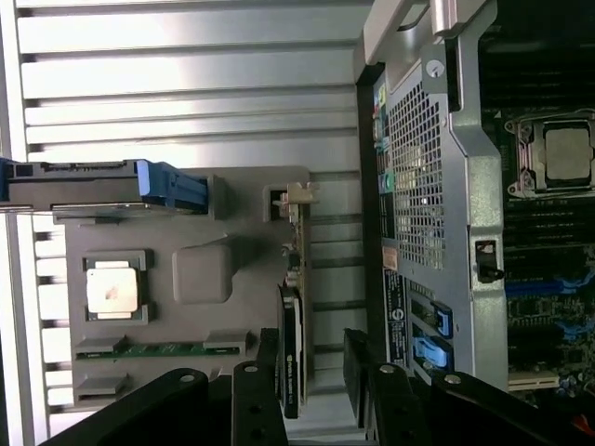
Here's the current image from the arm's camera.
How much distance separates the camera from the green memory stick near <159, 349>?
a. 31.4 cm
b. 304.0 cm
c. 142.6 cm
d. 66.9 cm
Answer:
a
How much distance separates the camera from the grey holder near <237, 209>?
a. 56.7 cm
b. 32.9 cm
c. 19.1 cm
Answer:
b
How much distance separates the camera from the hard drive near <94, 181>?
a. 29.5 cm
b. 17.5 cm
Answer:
b
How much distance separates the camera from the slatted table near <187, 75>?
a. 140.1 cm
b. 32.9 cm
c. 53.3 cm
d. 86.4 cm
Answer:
b
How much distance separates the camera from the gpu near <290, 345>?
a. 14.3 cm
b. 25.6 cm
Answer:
b
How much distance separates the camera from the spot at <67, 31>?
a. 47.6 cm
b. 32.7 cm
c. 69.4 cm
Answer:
b
